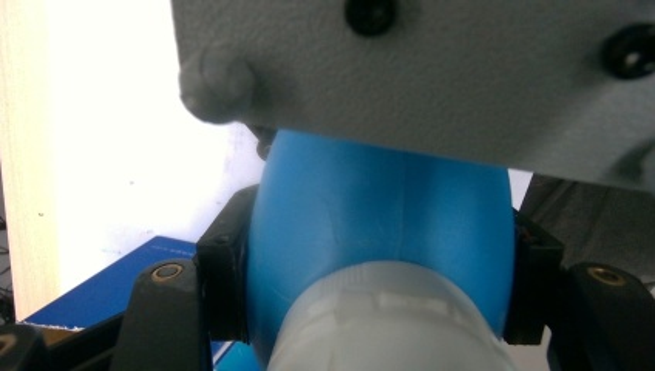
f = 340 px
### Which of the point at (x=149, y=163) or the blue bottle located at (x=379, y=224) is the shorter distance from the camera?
The blue bottle located at (x=379, y=224) is nearer.

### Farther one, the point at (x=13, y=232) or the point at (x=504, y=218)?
The point at (x=13, y=232) is farther.

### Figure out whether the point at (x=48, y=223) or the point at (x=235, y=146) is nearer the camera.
I'd say the point at (x=235, y=146).

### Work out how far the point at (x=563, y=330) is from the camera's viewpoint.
It's 6.8 centimetres away.

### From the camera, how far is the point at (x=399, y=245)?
6.6 centimetres, roughly.

